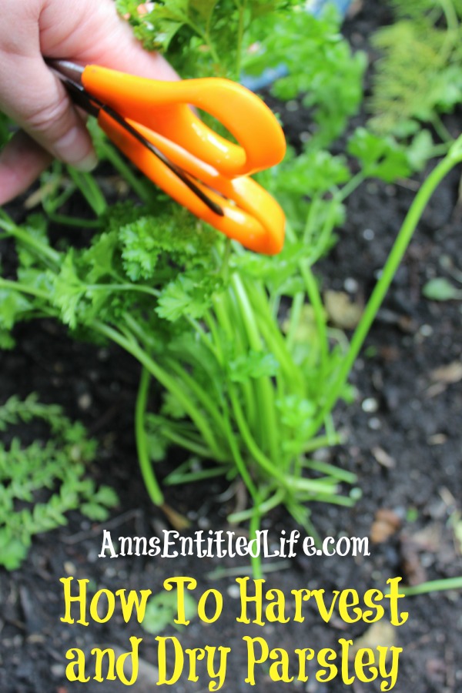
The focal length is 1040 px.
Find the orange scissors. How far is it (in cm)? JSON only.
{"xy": [190, 145], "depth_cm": 44.8}
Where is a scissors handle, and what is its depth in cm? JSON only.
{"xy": [186, 125], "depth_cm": 44.4}
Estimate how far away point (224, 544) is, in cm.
58.6
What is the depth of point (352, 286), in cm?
66.2
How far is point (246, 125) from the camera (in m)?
0.422
